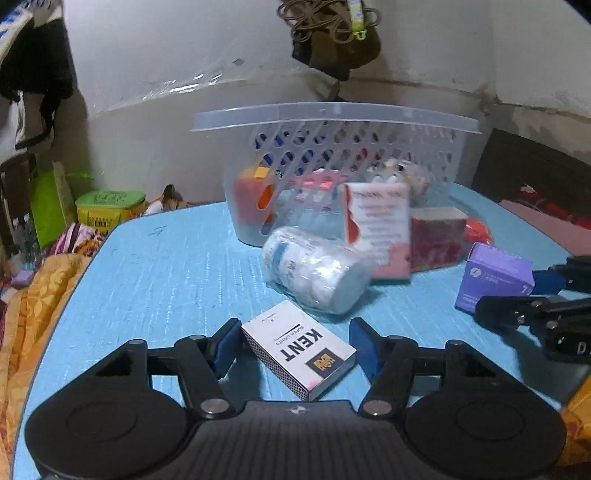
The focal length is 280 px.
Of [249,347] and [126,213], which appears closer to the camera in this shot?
[249,347]

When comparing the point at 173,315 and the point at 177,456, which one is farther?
the point at 173,315

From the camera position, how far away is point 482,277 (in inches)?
6.03

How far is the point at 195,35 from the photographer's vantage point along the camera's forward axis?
2.200ft

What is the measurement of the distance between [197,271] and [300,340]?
12.9 cm

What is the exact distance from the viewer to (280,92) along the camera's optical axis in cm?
84.9

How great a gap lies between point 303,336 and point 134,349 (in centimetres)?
9.1

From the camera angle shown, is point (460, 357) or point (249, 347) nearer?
point (460, 357)

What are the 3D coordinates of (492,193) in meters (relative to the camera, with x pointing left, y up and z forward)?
(-0.891, 0.307, 0.976)

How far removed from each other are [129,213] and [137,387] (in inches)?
37.91

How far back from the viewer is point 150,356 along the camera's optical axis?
3.36 inches

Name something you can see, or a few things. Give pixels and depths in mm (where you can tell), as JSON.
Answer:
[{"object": "blue table", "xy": [166, 266], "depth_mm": 240}, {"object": "clear perforated basket", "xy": [332, 155]}, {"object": "white KENT cigarette box", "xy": [299, 349], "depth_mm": 140}, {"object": "pink-and-white box", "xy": [380, 229], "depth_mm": 184}, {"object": "red box", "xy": [436, 236], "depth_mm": 197}, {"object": "wrapped white bottle", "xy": [317, 269], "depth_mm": 158}]

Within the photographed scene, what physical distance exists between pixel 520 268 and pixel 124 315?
0.293 metres

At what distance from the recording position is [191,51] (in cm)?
70.4

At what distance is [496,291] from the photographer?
0.149 m

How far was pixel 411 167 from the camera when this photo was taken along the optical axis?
23.3cm

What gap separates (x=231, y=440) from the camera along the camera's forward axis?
46mm

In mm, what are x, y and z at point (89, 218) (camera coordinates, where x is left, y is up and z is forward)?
(739, 156, 778)
